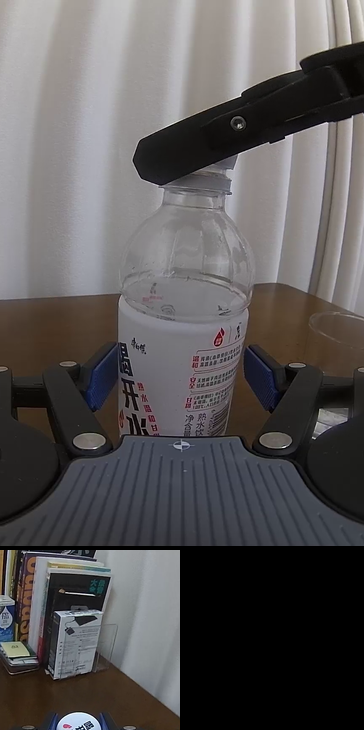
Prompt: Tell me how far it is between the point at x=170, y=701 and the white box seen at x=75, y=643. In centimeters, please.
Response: That's roughly 25.3 centimeters.

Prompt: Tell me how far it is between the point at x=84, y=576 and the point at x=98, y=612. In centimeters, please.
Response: That's roughly 8.8 centimeters.

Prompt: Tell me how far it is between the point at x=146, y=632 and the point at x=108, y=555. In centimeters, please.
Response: That's roughly 22.6 centimeters.

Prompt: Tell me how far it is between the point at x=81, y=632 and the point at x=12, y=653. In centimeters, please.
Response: That's roughly 16.7 centimeters.

